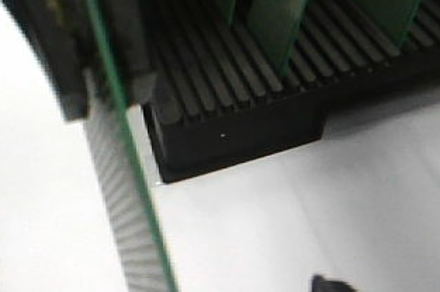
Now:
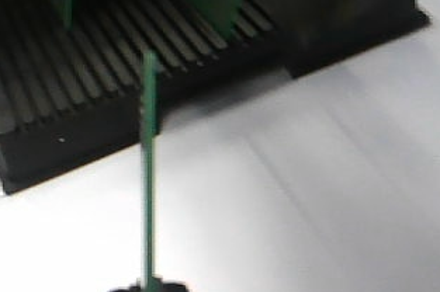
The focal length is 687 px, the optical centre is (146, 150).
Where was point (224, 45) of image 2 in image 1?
[397, 53]
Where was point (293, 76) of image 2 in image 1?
out of view
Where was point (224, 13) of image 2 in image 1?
[400, 21]
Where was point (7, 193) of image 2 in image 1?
[166, 182]
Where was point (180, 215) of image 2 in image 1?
[341, 223]
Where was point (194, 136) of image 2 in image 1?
[358, 144]
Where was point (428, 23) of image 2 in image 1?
out of view
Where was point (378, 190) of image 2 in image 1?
out of view
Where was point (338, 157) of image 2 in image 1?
out of view
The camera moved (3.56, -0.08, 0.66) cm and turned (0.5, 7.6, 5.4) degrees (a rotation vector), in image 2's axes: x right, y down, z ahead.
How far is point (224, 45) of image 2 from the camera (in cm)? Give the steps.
In image 1: (397, 53)
Lens distortion: small
With the camera's turn undone = (397, 53) rotated by (-0.5, -7.6, -5.4) degrees = (288, 44)
Disparity in x = 288 - 224 = 64 px
Pixels from centre = 288 - 146 = 142 px
Depth = (focal length × move right - pixels from centre × move ahead) / disparity = (687 × 3.56 - 142 × 0.66) / 64 = (2445.72 - 93.72) / 64 = 2352 / 64 = 36.8 cm
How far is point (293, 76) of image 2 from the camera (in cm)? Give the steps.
In image 1: out of view, so can't triangulate
Depth ≈ 38.1 cm
